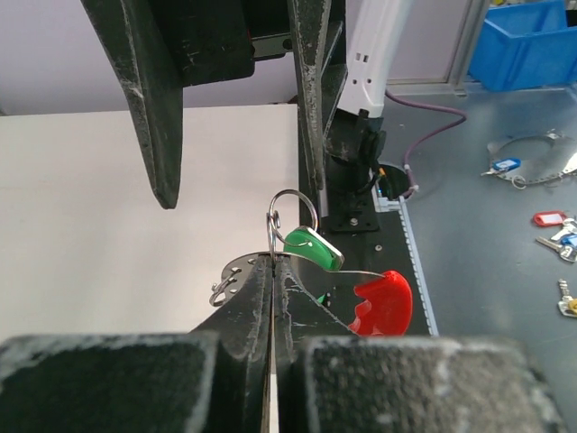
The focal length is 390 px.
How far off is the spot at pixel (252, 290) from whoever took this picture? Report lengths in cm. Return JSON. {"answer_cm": 10.6}
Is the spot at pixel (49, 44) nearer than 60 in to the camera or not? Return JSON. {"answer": true}
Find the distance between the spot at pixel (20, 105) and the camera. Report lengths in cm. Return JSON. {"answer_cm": 86.2}
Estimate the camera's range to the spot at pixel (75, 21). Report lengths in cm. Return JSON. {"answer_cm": 72.7}
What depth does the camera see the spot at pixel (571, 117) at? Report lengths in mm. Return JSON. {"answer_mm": 725}
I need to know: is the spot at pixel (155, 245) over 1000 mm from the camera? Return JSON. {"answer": false}
